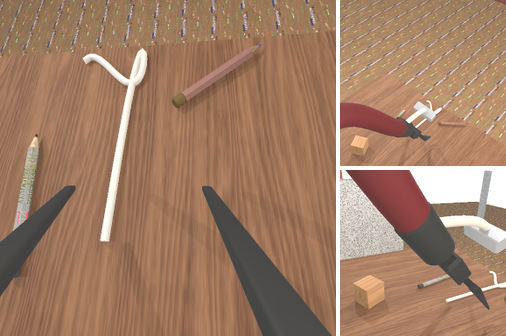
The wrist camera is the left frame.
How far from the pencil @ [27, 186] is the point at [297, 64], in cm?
My estimate is 27.0 centimeters.
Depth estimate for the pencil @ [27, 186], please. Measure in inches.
6.7 inches from the camera.
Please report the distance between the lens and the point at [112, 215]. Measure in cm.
Maybe 15.9 centimeters.
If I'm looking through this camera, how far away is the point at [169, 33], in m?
Roughly 1.207 meters from the viewpoint.
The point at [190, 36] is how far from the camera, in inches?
Close to 46.5 inches.
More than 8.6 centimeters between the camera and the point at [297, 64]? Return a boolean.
True
